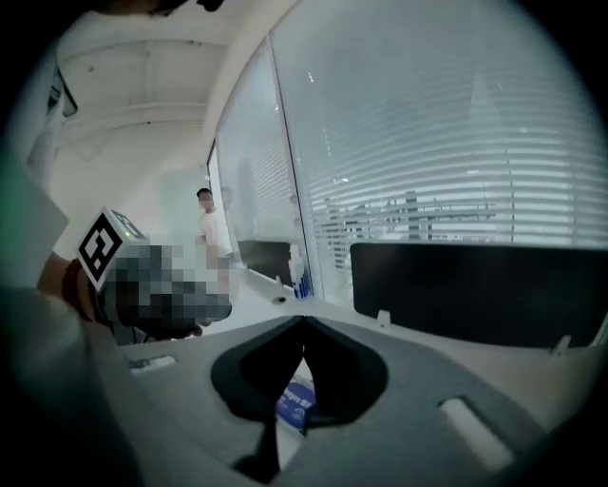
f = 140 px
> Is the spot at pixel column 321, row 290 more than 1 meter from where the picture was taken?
No
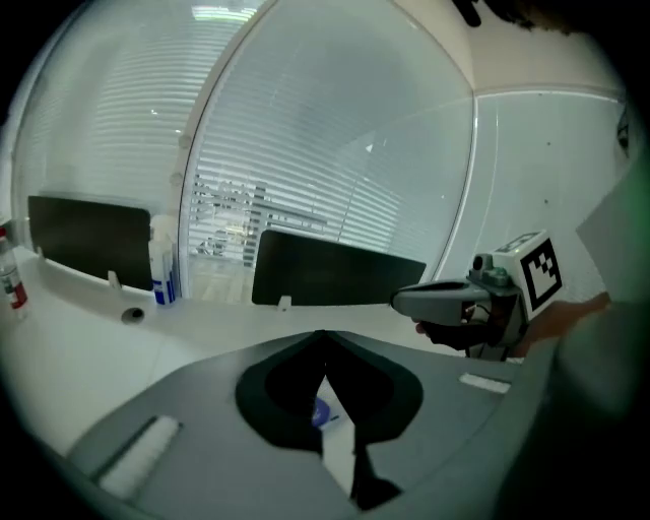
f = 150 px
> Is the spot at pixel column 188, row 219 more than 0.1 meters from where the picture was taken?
Yes
